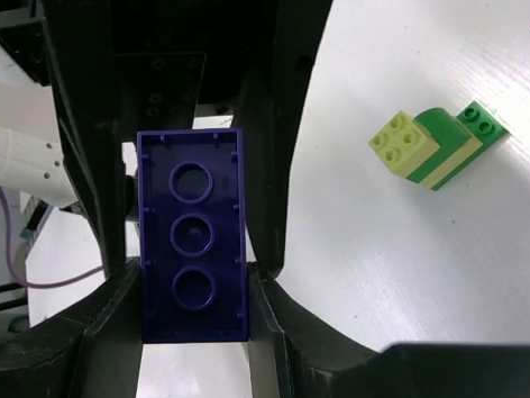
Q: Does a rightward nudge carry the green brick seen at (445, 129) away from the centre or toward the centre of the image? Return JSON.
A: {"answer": "away from the centre"}
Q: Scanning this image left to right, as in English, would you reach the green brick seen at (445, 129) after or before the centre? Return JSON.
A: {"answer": "after"}
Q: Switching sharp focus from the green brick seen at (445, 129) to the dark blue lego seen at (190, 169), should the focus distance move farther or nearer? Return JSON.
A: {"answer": "nearer"}
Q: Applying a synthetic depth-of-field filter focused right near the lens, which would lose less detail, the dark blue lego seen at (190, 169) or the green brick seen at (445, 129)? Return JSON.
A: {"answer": "the dark blue lego"}
